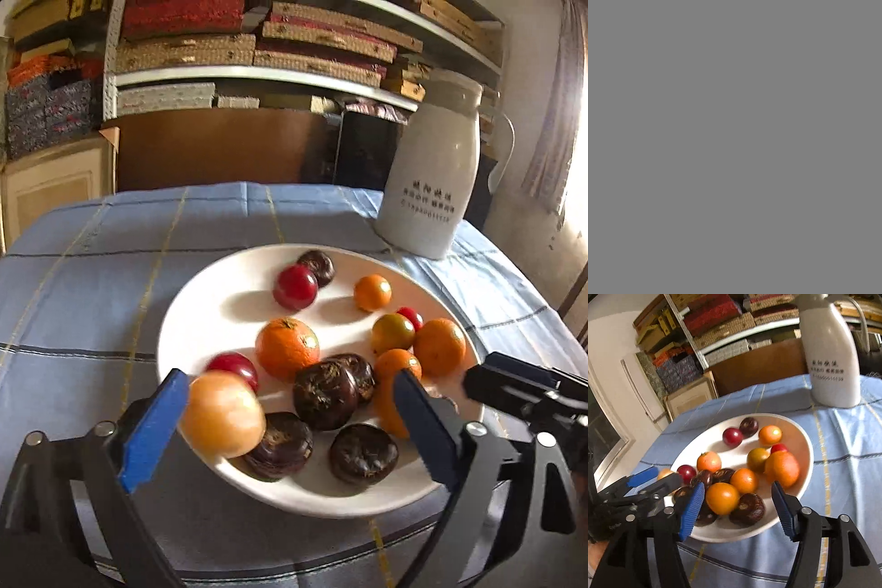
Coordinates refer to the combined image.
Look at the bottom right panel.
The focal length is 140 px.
Before I do anything, I need to know how wide the glossy orange fruit at pixel (723, 497) is. Roughly is fine. Don't use digits.
Answer:
four centimetres
Give an estimate of the distance between the glossy orange fruit at pixel (723, 497) and the white jug at pixel (830, 362). Roughly is fine. Don't use digits.
Answer:
thirty-one centimetres
hey which is further back, the glossy orange fruit at pixel (723, 497) or the white jug at pixel (830, 362)
Answer:
the white jug
